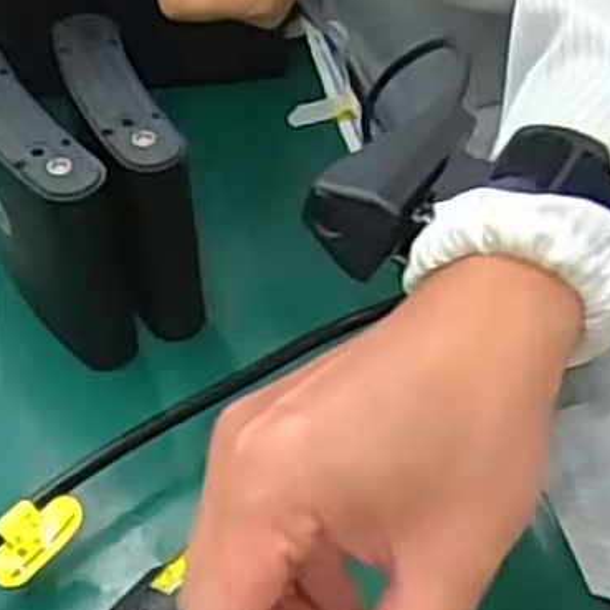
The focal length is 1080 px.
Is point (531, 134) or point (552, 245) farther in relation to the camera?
point (531, 134)

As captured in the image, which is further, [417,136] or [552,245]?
[417,136]

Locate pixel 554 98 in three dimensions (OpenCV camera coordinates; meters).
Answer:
(0.083, -0.068, 0.351)

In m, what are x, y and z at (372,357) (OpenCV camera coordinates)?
(0.017, 0.014, 0.277)

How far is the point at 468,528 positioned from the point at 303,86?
1.478ft

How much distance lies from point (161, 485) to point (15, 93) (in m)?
0.18

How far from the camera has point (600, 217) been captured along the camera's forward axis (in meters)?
0.29

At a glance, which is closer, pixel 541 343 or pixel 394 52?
pixel 541 343

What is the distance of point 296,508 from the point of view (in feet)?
0.83

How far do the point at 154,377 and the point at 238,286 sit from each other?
137 mm

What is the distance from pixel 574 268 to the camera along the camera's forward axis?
0.29 meters

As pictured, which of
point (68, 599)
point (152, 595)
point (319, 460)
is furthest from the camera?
point (68, 599)

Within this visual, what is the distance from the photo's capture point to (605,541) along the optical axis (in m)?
0.46

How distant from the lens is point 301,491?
254mm

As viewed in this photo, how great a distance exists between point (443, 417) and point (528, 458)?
3.3 centimetres

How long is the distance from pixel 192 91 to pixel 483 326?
1.364ft

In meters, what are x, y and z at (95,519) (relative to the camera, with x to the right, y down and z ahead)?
(-0.089, 0.092, 0.473)

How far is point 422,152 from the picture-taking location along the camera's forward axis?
1.141 ft

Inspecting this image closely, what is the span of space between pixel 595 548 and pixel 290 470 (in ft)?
0.82

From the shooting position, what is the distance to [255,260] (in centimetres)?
65.2

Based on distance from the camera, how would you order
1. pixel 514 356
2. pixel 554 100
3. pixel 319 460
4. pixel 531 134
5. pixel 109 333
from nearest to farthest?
pixel 319 460 < pixel 514 356 < pixel 531 134 < pixel 554 100 < pixel 109 333

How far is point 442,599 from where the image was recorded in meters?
0.27

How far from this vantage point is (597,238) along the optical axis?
11.33 inches
